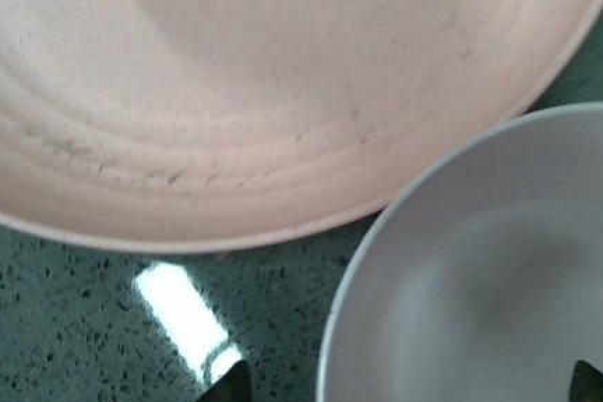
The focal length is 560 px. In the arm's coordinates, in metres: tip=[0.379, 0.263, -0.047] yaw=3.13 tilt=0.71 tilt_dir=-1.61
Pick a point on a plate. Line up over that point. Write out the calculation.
Plate: pixel (240, 91)
Spot straight below the gripper: (379, 369)
Offset right in the image ≈ -0.040 m
Offset up in the image ≈ 0.076 m
Image right, in the arm's axes = (cos(yaw), sin(yaw)) = (cos(3.13), sin(3.13)) = (-1.000, 0.012)
Image up, in the arm's axes = (-sin(yaw), cos(yaw)) = (-0.012, -1.000)
Move = offset right · image right + offset up · image up = -0.040 · (-1.000, 0.012) + 0.076 · (-0.012, -1.000) = (0.039, -0.076) m
New position = tip + move = (0.379, 0.263) + (0.039, -0.076) = (0.418, 0.187) m
Length of the move = √(0.039² + (-0.076)²) = 0.085 m
Lined up to begin with (within 0.02 m)? 0.085 ≥ 0.02, so no
